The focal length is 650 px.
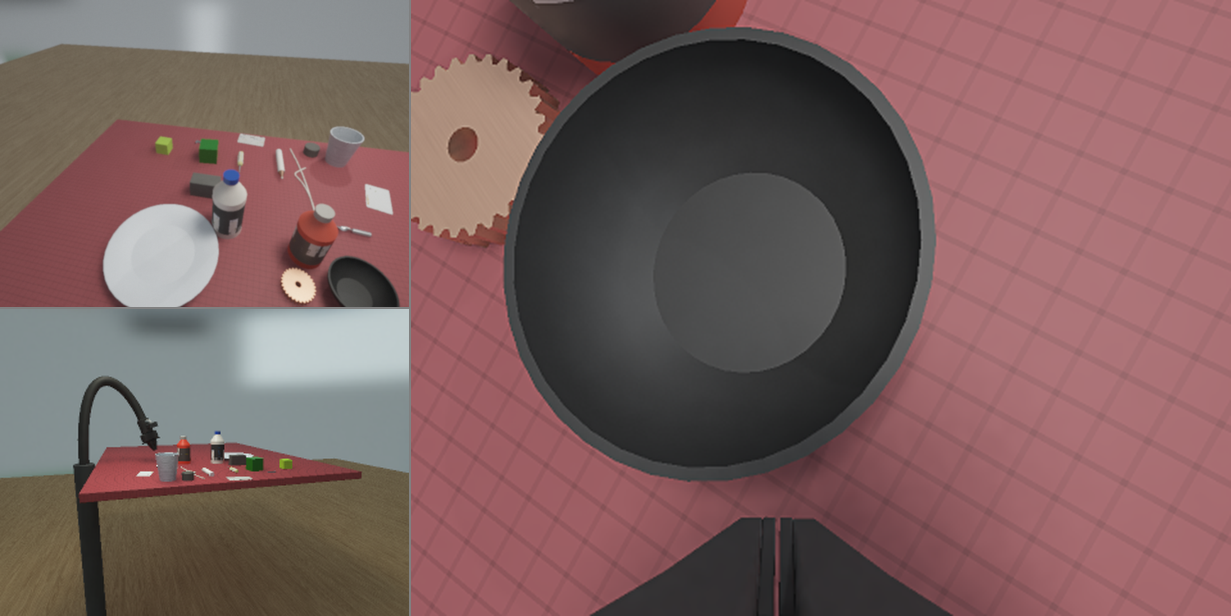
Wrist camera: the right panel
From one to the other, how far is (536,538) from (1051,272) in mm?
161

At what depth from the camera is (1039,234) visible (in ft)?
0.551

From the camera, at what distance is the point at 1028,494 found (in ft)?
0.529

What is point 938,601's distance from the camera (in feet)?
0.533

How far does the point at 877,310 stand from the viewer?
0.160 meters

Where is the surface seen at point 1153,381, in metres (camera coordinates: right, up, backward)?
(0.078, -0.018, -0.159)

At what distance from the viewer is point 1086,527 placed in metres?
0.158

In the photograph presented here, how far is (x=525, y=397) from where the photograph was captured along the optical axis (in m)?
0.192

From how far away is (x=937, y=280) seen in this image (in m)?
0.172

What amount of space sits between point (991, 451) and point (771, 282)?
7.1 cm

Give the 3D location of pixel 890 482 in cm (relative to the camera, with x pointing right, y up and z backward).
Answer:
(1.8, -4.5, -16.8)

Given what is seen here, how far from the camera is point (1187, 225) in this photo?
0.529 feet

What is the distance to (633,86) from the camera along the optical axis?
0.528 ft

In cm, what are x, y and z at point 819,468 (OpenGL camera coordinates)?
(0.0, -4.2, -17.2)
